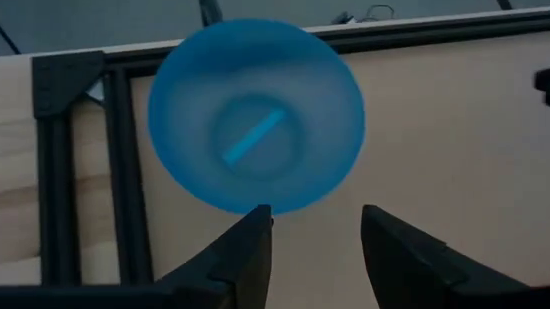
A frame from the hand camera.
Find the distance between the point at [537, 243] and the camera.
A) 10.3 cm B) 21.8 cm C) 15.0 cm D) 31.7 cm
D
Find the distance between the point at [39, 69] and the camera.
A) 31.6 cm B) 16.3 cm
A
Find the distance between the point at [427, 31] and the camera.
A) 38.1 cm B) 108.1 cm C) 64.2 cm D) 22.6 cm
A
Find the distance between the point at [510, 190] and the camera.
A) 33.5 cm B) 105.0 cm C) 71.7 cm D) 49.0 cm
A
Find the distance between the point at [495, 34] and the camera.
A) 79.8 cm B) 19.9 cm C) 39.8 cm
C
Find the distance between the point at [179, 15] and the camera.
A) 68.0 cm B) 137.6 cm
B
